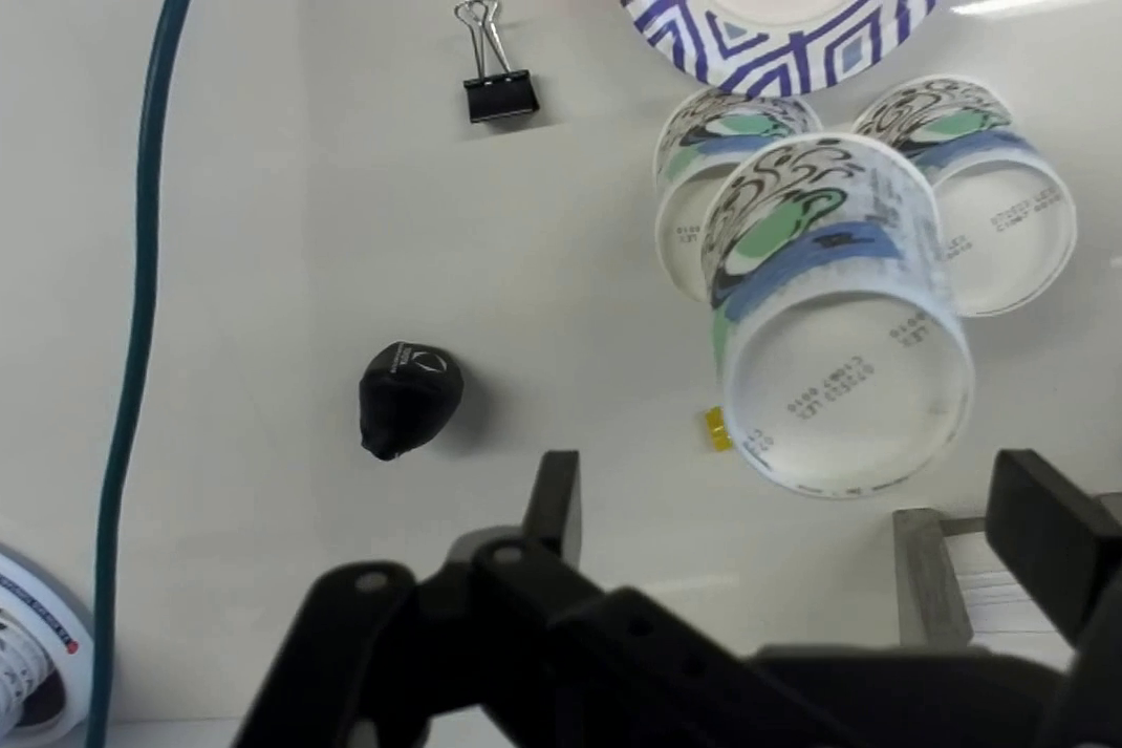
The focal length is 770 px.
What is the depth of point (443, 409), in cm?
43.3
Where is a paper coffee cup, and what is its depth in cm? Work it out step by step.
Location: (842, 353)
Opposite edges: (713, 333), (949, 298)
Size in the image = √((949 - 713)² + (333 - 298)²) = 239 px
Real size ≈ 5.8 cm
Distance = focal length · real size / size in the image = 770 · 5.8 / 239 = 18.7 cm
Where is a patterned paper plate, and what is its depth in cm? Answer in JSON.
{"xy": [768, 48], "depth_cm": 34.2}
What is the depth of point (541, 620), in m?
0.10
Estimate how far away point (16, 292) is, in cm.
48.1
